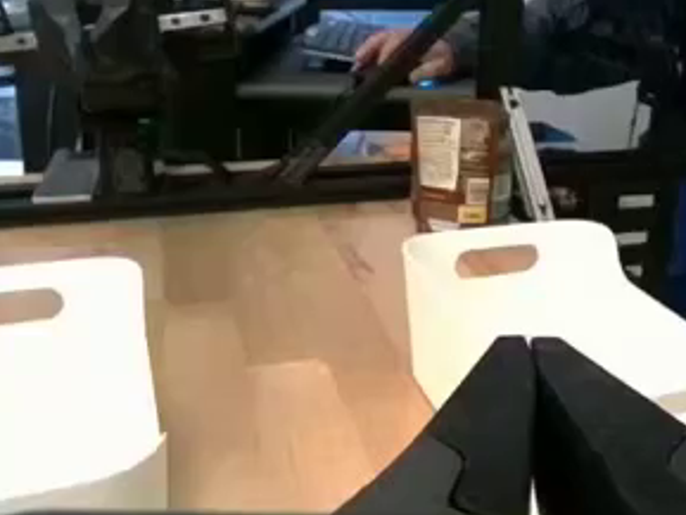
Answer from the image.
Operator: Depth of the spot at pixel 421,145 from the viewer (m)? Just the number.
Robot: 0.677
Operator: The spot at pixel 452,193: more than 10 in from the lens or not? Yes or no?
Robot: Yes.
